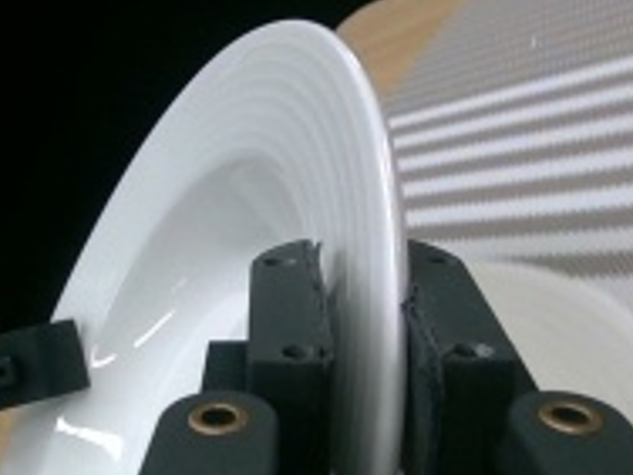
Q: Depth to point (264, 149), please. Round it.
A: Around 18 cm.
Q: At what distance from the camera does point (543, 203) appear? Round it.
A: Around 29 cm.
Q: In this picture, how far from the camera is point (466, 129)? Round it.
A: Around 38 cm.
